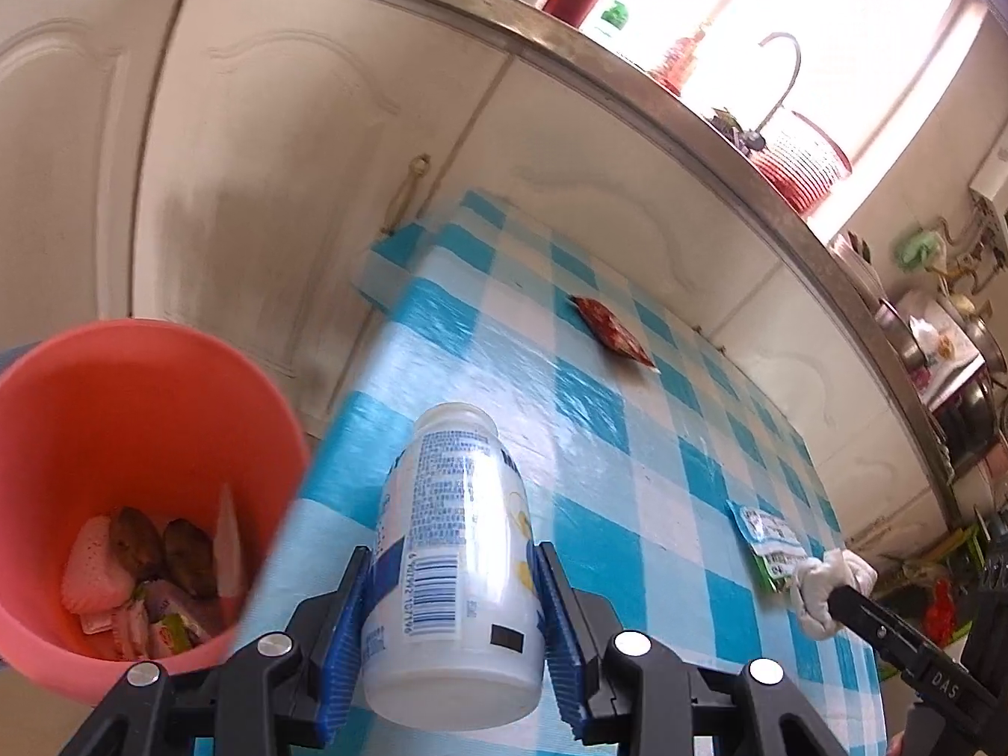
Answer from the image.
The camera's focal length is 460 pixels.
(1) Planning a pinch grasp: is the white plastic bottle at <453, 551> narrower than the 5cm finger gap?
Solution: yes
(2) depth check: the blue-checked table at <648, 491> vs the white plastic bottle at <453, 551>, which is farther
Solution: the blue-checked table
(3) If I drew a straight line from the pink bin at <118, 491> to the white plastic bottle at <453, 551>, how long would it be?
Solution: approx. 37.9cm
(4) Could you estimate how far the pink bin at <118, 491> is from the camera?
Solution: approx. 32.7cm
